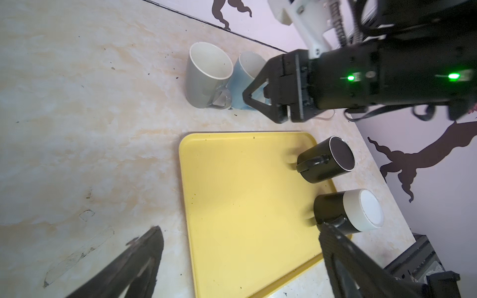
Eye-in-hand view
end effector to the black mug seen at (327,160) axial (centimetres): 23.5
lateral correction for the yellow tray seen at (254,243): right
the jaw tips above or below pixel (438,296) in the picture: above
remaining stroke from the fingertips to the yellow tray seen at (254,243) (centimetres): 12.4
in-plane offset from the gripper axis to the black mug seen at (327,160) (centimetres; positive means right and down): [18.3, 10.2]
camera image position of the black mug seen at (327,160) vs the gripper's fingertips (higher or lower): higher
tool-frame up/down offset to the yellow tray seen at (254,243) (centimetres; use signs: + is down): 19.2
